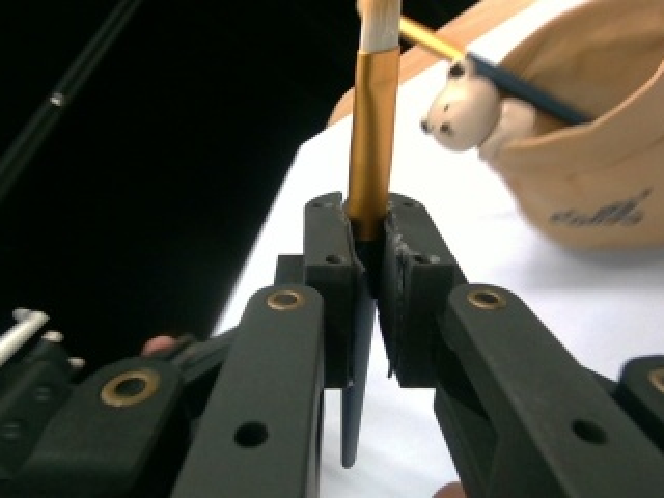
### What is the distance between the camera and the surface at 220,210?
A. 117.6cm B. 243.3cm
A

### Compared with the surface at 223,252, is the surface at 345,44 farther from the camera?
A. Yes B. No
A

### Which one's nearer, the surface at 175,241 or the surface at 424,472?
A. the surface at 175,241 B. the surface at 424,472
B

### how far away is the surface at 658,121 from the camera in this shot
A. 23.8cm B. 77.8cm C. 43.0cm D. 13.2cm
D

